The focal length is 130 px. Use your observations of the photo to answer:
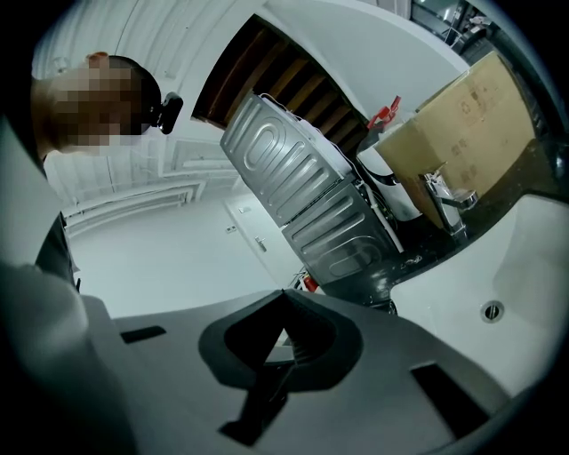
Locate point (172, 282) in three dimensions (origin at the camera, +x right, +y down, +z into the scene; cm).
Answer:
(-151.1, 77.4, 140.8)

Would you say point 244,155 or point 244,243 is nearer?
point 244,155

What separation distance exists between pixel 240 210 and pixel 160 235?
159.7cm

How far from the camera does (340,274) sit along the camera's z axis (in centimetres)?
71.6

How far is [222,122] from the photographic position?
1.34m

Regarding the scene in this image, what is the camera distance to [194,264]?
1.71m

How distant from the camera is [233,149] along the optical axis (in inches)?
33.28

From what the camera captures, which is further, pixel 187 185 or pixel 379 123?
pixel 187 185

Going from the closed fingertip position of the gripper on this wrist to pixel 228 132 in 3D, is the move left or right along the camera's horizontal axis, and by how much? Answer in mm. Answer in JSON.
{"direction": "left", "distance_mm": 412}

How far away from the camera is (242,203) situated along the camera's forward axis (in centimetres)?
292.6

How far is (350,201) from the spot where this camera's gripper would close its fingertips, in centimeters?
59.1

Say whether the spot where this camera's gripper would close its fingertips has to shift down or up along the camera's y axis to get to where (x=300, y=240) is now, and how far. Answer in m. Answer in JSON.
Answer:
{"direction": "down", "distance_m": 0.042}

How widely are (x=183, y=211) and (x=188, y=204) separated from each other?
6.50 inches

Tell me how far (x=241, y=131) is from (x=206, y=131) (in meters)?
1.01

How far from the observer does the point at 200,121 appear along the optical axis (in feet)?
3.77

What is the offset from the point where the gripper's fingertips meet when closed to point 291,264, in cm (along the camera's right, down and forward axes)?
(13.4, 85.0, 286.0)

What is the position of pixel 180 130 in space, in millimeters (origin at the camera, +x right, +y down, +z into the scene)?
(-1147, -1036, 1065)

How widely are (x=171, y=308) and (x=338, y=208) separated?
2.16m

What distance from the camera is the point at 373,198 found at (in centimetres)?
55.9

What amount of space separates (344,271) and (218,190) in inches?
110.97

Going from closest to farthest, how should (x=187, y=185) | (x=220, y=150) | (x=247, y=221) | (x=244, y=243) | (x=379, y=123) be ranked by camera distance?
(x=379, y=123), (x=187, y=185), (x=220, y=150), (x=244, y=243), (x=247, y=221)

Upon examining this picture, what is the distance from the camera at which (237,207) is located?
2799 millimetres

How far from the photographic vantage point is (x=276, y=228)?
3.24 meters

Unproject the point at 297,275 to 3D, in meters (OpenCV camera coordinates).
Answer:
(0.261, 1.136, 2.846)

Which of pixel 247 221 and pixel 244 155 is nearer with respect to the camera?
pixel 244 155

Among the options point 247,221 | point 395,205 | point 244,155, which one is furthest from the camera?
point 247,221

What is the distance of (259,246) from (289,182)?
2.12 metres
